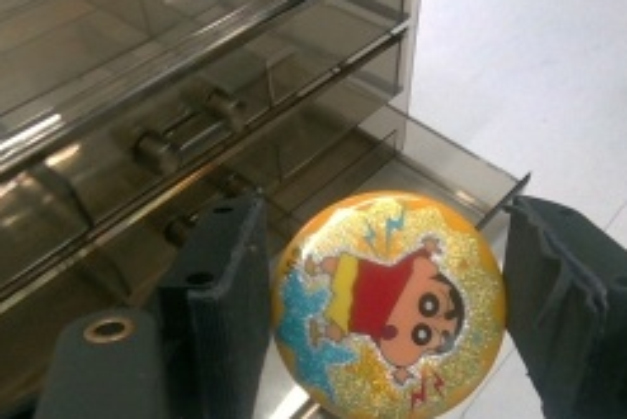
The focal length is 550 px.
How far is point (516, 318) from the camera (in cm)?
10.6
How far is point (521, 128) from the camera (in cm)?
29.6
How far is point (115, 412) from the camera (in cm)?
6.2
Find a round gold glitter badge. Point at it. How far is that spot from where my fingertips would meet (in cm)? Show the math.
Where the fingertips would meet: pixel (374, 268), depth ≈ 10.8 cm
Round gold glitter badge: pixel (389, 305), depth ≈ 9.6 cm
Forward = object depth - fingertip depth = 9.6 - 10.8 = -1.2 cm
Right of the fingertips ≈ 0.2 cm
Down from the fingertips ≈ 0.7 cm
Straight-line distance = √(forward² + right² + down²) = √((-1.2)² + 0.2² + 0.7²) = 1.4 cm
